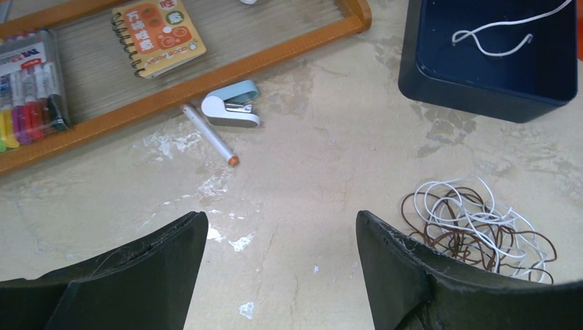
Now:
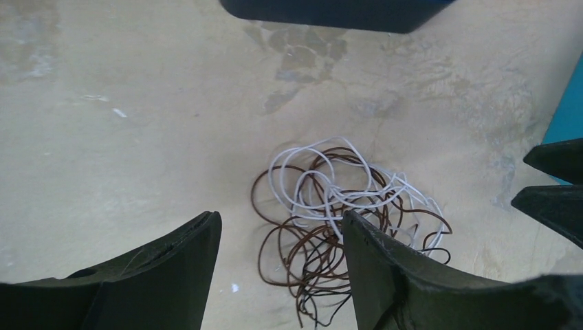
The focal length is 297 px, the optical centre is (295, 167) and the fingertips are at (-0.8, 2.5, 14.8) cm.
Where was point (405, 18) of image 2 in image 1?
[521, 113]
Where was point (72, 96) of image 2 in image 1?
[309, 126]
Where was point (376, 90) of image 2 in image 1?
[495, 157]
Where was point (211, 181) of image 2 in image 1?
[377, 191]
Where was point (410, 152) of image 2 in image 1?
[518, 205]
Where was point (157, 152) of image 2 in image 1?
[348, 166]
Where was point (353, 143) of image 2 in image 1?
[476, 188]
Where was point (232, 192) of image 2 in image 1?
[389, 202]
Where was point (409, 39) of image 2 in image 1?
[522, 127]
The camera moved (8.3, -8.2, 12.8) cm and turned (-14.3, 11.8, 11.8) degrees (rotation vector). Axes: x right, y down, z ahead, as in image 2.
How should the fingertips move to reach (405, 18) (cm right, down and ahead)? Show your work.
Same point in image 1: (521, 113)
Lens distortion: small, but the parallax is too slight for a reliable depth
Estimated depth ≈ 23.8 cm
Right of the camera ≈ 8.9 cm
Down from the camera ≈ -12.1 cm
Offset = (right, down, depth) - fingertips = (8.9, -12.1, 23.8) - (-0.8, 2.5, 14.8) = (9.7, -14.6, 9.0) cm
Between the fingers? no
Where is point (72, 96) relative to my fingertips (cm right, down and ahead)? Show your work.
Same point in image 1: (309, 126)
Lens distortion: small
With the camera's turn undone = (309, 126) rotated by (14.3, -11.8, -11.8) degrees = (229, 49)
Disparity in x = 229 - 72 = 157 px
Pixels from centre = 229 - 295 = -66 px
Depth = (focal length · move right - pixels from centre · move ahead) / disparity = (297 · 8.3 - (-66) · 12.8) / 157 = (2465.1 - (-844.8)) / 157 = 3309.9 / 157 = 21.1 cm
Right of the camera ≈ -16.1 cm
Down from the camera ≈ -5.1 cm
Offset = (right, down, depth) - fingertips = (-16.1, -5.1, 21.1) - (-0.8, 2.5, 14.8) = (-15.3, -7.6, 6.3) cm
Between the fingers? no
